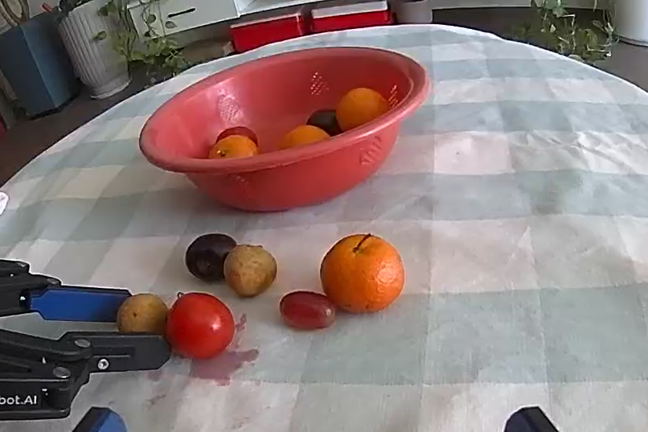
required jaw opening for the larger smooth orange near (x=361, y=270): 3.8 cm
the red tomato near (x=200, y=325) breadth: 3.2 cm
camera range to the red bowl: 38.8 cm
